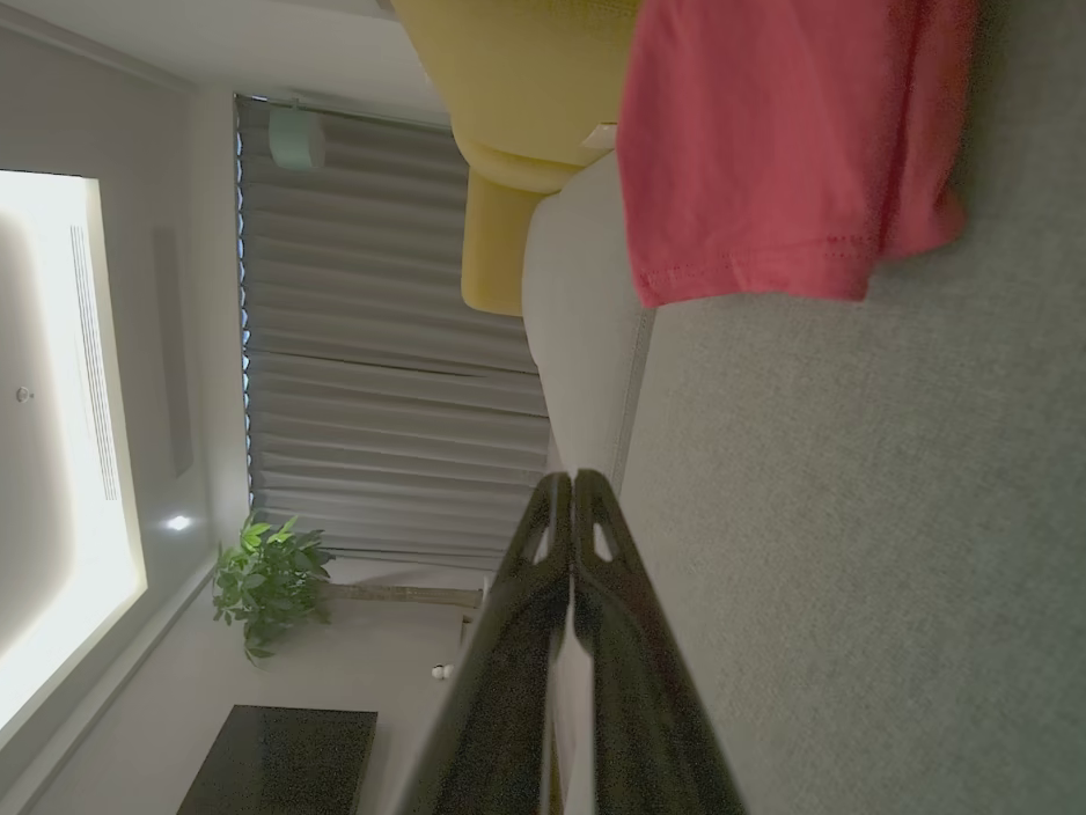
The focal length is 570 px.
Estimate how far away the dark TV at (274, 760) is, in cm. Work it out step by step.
Real size ≈ 71.4 cm
Opposite edges: (205, 760), (366, 760)
Apparent size = 366 - 205 = 161 px
Depth = focal length × real size / apparent size = 570 × 71.4 / 161 = 252.8 cm
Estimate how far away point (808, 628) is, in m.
0.19
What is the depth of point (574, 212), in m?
1.14
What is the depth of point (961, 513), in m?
0.14
